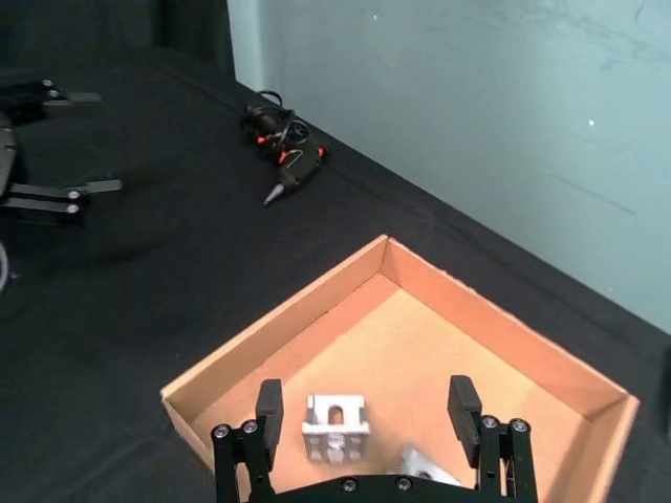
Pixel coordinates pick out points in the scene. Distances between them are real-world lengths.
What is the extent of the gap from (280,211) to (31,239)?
21.1 cm

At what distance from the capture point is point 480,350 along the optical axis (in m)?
0.311

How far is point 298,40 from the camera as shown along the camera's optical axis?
878 millimetres

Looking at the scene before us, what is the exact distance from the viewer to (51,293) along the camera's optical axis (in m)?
0.305

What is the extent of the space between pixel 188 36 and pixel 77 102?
23.94 inches

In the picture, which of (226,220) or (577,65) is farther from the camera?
(577,65)

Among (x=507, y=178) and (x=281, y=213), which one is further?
(x=507, y=178)

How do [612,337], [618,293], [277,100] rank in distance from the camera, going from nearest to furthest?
[612,337] < [618,293] < [277,100]

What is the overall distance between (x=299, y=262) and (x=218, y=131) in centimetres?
23.8

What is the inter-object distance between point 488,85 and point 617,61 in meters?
0.170

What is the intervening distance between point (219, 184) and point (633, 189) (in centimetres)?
53.5

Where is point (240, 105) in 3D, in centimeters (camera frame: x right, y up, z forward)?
(-12.7, 19.9, 55.5)

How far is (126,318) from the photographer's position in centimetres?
29.7

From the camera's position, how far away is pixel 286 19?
34.38 inches

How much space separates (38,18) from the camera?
0.623 m

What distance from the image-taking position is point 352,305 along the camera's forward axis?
328 millimetres

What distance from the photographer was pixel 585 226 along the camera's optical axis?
0.617 meters

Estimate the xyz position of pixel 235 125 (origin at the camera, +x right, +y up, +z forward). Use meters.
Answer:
(-0.124, 0.160, 0.517)

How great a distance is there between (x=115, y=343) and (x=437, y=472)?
8.80 inches

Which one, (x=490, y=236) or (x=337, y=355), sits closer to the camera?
(x=337, y=355)

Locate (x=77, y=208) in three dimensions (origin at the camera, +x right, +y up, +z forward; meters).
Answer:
(-0.153, 0.026, 0.243)

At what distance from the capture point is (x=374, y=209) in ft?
1.390

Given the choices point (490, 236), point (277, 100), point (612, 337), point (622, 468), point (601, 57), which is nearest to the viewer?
point (622, 468)
